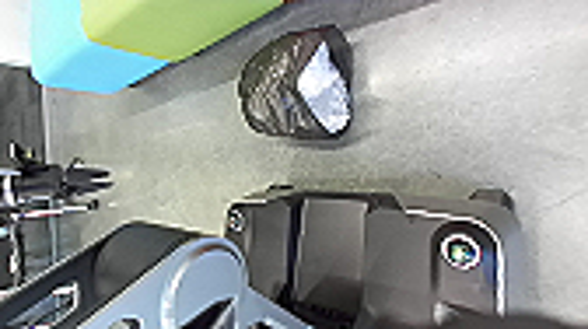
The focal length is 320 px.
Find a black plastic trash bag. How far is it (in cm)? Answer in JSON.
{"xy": [295, 82], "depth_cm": 79.5}
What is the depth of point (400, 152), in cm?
85.4
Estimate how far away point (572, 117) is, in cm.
64.9
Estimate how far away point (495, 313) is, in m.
0.476
